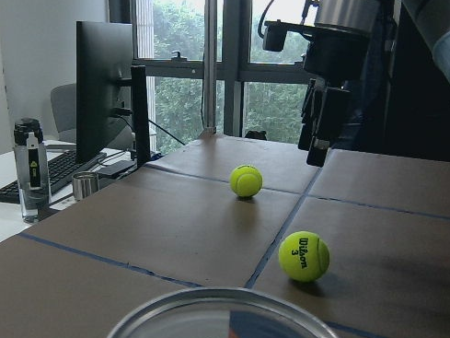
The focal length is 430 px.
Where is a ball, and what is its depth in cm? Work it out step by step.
Position in the image: (304, 253)
Edge pixels: (304, 231), (304, 281)
Span in pixels = 281 - 231 = 50 px
Actual span ≈ 6.6 cm
Depth = focal length * actual span / span in pixels = 430 * 6.6 / 50 = 56.8 cm
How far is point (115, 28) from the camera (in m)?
1.127
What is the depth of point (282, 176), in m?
1.023
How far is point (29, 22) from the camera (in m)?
2.277
